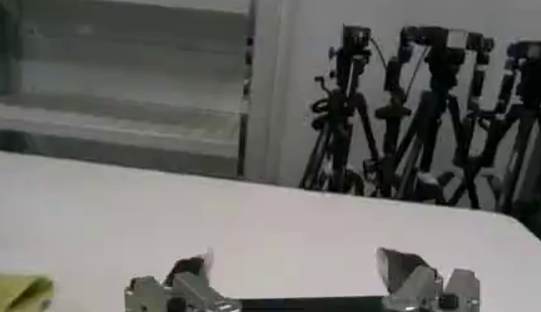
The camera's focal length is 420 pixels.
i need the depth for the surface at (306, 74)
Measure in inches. 60.9
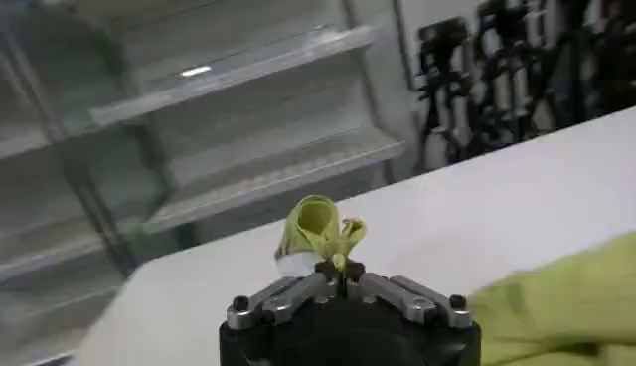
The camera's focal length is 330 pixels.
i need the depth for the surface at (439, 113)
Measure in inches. 48.8
